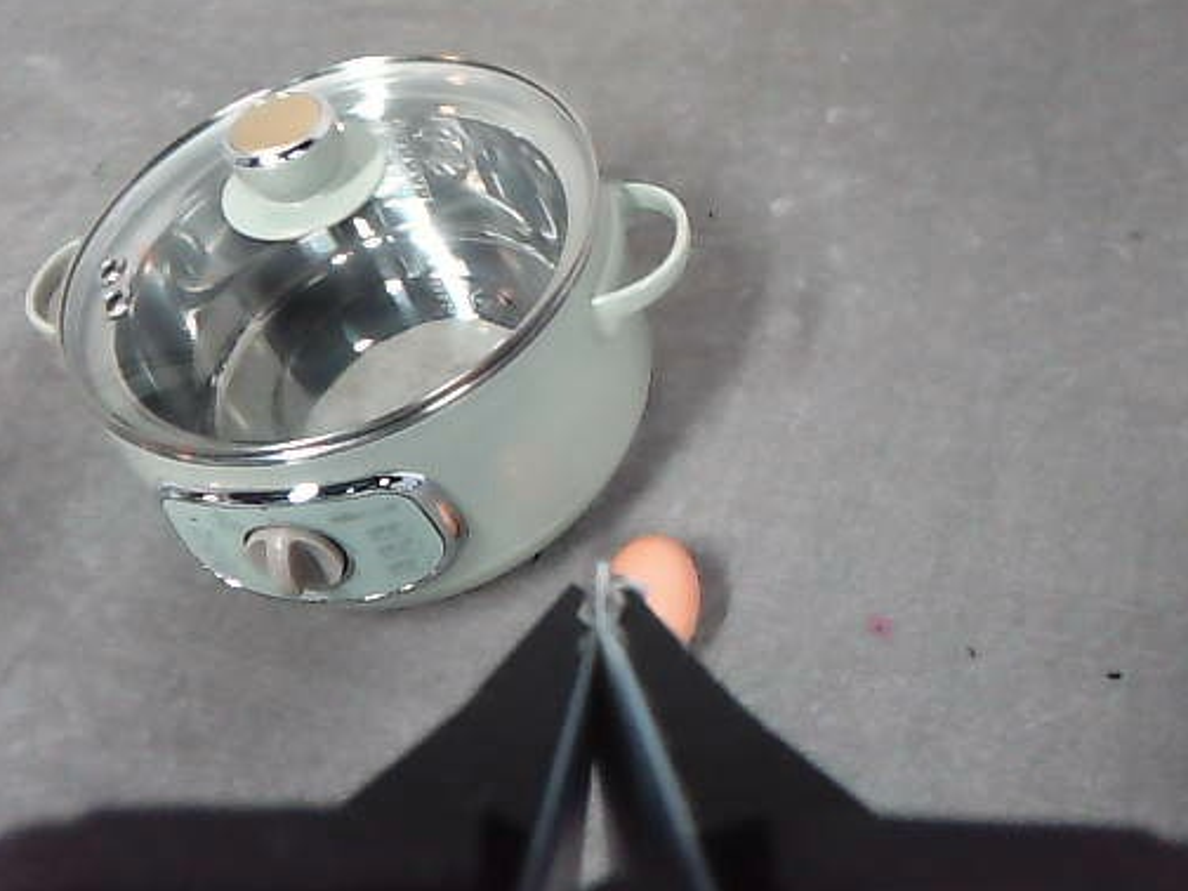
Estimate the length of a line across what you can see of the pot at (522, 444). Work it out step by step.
Real size ≈ 21.9 cm
Edge pixels: (155, 486), (601, 178)
Size in the image = √((601 - 155)² + (486 - 178)²) = 542 px
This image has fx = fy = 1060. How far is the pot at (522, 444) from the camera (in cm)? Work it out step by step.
Depth = focal length × real size / size in the image = 1060 × 21.9 / 542 = 42.8 cm
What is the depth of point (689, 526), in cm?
49.1
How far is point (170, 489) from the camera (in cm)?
42.0
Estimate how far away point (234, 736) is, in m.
0.47
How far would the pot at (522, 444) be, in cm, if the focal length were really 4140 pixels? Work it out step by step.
Depth = focal length × real size / size in the image = 4140 × 21.9 / 542 = 167.3 cm
